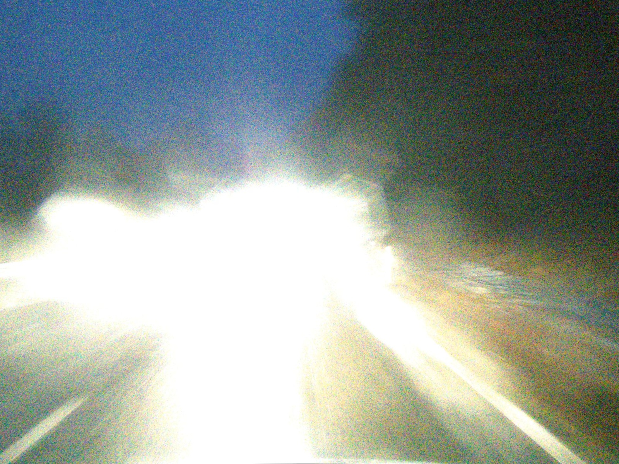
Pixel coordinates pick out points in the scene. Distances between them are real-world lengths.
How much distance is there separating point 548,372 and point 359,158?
1785 inches

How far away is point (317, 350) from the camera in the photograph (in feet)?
26.0

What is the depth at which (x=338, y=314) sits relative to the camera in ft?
37.9

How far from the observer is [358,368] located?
7.03 metres

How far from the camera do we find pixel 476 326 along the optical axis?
9496mm

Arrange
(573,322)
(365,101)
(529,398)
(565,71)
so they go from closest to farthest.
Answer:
(529,398)
(573,322)
(565,71)
(365,101)

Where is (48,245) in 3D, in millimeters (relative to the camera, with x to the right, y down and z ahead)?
(-24376, 1236, 58018)

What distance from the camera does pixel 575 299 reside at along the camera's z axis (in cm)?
1152

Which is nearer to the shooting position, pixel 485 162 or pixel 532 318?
pixel 532 318

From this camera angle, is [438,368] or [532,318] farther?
[532,318]

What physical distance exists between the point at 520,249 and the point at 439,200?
13.0m

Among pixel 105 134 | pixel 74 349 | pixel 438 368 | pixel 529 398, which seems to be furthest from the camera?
pixel 105 134

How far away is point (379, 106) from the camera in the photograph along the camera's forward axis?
31.7 metres

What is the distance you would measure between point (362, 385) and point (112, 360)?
2917 mm

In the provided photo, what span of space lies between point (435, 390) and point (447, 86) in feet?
66.9

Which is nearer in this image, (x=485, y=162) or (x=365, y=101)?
(x=485, y=162)

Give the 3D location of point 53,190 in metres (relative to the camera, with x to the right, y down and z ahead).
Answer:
(-22.36, -3.49, 54.39)

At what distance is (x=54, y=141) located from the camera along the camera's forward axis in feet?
181

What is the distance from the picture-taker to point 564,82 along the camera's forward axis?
15.9 m

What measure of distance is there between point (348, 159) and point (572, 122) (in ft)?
126

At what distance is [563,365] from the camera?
690 centimetres

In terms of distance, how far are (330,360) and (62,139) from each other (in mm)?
53558

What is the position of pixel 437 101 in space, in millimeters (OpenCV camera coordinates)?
(4886, -4742, 23826)
